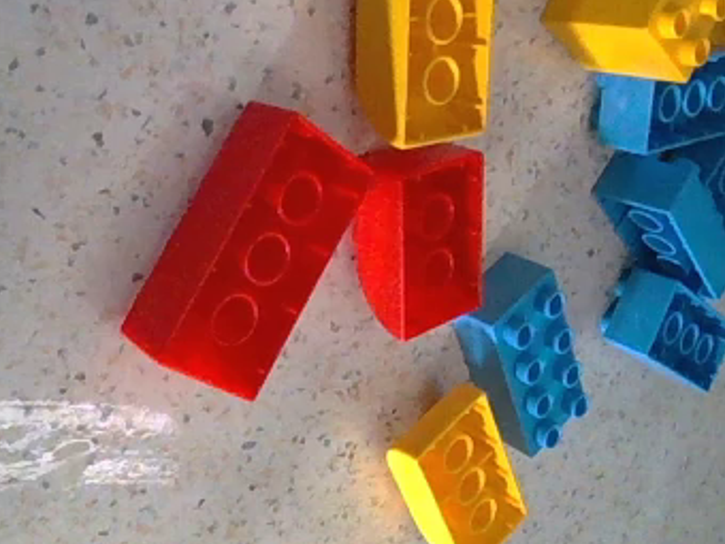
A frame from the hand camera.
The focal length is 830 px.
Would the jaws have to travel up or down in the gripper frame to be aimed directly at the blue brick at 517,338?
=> Down
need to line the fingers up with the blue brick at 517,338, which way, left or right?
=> Right
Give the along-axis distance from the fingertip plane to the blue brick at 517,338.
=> 142 mm
